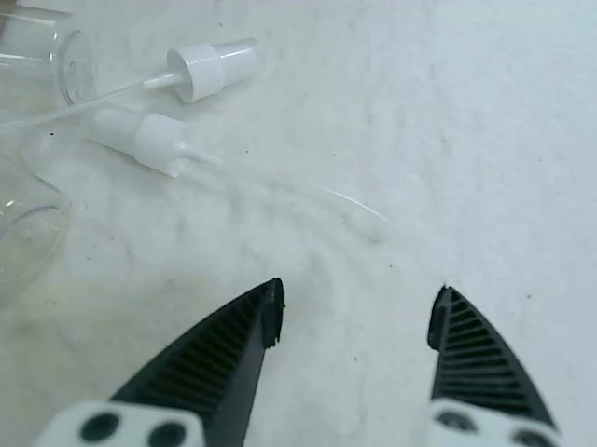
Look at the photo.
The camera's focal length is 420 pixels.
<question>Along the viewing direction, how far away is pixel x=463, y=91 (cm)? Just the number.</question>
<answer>22.3</answer>
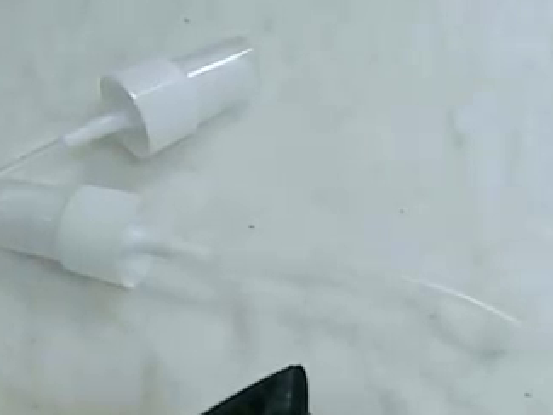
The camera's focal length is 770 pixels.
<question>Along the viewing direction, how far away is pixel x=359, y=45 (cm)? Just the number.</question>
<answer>23.7</answer>
